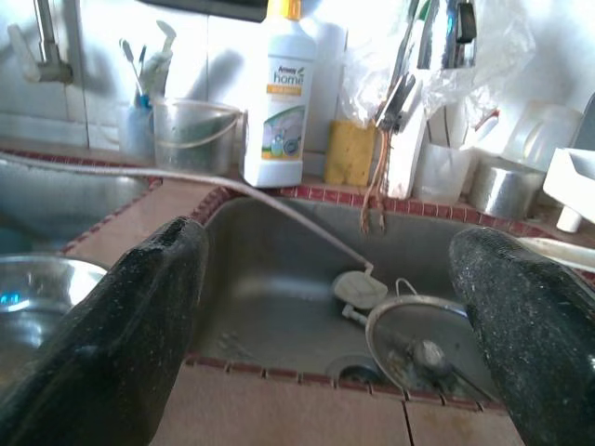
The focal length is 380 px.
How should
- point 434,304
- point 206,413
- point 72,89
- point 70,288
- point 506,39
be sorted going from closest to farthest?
point 206,413 → point 70,288 → point 506,39 → point 434,304 → point 72,89

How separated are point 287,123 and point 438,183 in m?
0.223

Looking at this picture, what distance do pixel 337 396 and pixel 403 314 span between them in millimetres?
284

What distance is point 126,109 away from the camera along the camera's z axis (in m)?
0.504

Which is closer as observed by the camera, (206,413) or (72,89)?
(206,413)

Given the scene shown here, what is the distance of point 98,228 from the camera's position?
34.1 centimetres

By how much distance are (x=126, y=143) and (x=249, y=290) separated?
268 millimetres

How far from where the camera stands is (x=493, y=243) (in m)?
0.087

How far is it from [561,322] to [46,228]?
63.4 centimetres

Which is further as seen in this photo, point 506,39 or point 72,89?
point 72,89

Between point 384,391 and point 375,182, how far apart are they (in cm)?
36.2

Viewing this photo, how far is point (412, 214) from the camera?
51.1 centimetres

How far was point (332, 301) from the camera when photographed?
20.94 inches

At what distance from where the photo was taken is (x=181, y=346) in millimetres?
80

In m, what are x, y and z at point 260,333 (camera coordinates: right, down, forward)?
(-0.048, 0.147, 0.473)

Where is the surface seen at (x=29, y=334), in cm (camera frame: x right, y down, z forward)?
(-14.4, 6.3, 19.9)

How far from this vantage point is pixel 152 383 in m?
0.066

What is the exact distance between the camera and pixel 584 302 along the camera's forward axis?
63mm

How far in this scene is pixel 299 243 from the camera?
0.521 meters

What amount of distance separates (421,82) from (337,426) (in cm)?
40.9

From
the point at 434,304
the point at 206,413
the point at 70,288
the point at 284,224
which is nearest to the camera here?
the point at 206,413

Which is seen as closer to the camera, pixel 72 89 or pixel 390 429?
pixel 390 429

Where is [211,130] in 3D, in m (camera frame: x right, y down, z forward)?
(-0.108, -0.107, 0.464)
